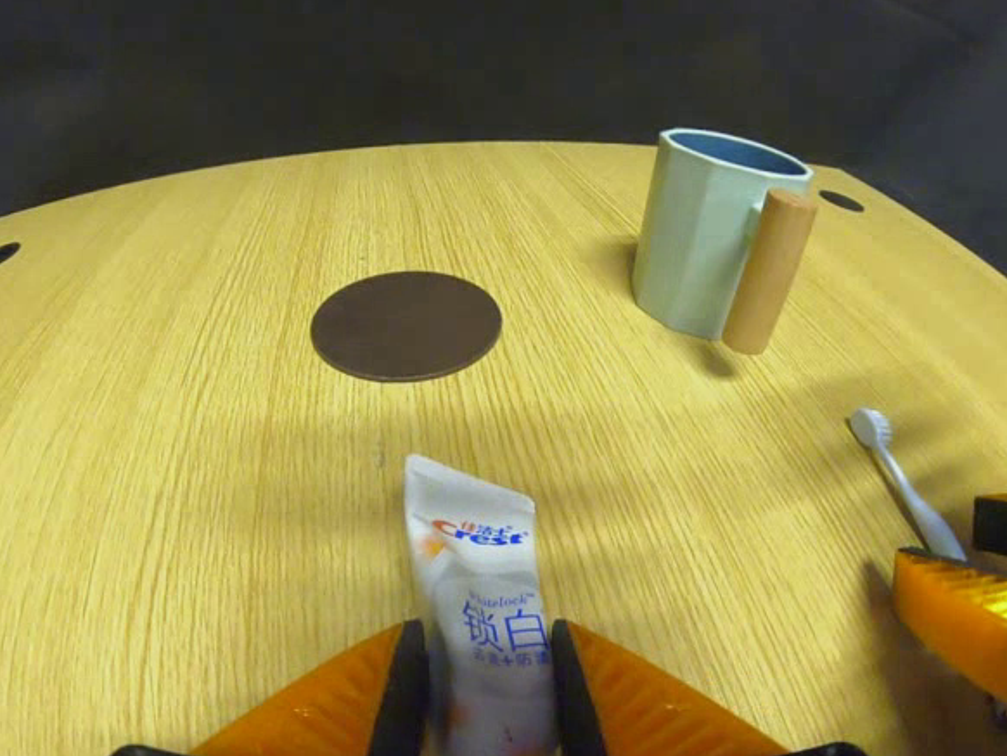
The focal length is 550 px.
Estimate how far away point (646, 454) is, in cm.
21.9
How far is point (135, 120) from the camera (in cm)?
37.4
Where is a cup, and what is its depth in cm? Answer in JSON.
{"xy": [718, 168], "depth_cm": 20.5}
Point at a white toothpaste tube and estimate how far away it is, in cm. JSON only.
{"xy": [464, 575], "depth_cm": 14.1}
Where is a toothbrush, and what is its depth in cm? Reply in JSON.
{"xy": [872, 428], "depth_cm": 22.1}
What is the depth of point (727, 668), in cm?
15.4
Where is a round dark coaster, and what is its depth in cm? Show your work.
Position in the image: (404, 329)
Edge pixels: (312, 326), (500, 326)
Size in the image = 500 - 312 = 188 px
Physical size ≈ 9.6 cm
Depth = focal length * physical size / size in the image = 550 * 9.6 / 188 = 28.1 cm
